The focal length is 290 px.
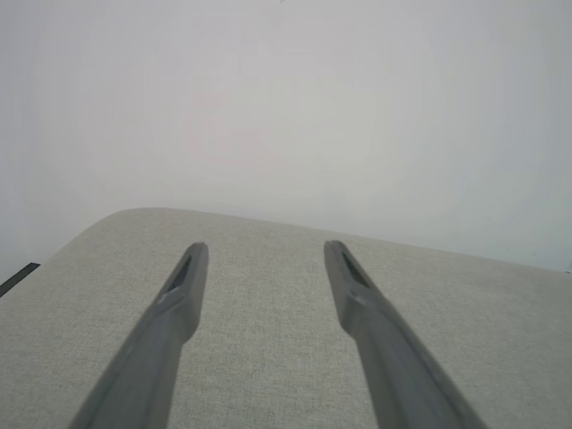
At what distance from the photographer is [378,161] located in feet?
1.965

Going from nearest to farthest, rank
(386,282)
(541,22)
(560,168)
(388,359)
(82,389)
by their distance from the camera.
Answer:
(388,359) < (82,389) < (386,282) < (541,22) < (560,168)

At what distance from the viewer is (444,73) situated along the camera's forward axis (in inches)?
20.87

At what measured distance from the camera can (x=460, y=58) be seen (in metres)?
0.519

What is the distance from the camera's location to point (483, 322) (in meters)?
0.322

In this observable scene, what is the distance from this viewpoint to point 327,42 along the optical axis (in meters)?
0.500

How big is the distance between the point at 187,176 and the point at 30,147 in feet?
1.112

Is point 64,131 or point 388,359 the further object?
point 64,131

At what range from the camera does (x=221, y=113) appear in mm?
548

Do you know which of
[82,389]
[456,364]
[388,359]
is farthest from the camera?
[456,364]

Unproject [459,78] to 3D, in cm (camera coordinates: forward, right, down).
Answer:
(53.5, 31.6, -24.7)

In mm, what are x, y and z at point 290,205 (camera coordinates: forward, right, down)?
(635, 8, -20)

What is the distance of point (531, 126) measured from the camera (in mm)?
579

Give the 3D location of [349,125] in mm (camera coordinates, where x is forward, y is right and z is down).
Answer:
(565, 121, -171)

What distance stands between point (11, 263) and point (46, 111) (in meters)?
0.414

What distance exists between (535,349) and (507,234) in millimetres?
474

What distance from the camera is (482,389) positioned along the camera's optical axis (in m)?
0.253

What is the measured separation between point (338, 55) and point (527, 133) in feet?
1.347

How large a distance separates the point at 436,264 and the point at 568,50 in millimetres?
476

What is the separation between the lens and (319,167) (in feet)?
1.970

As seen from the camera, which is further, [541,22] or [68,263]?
[541,22]

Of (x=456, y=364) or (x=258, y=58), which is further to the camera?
(x=258, y=58)

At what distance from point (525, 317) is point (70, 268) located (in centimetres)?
51.8
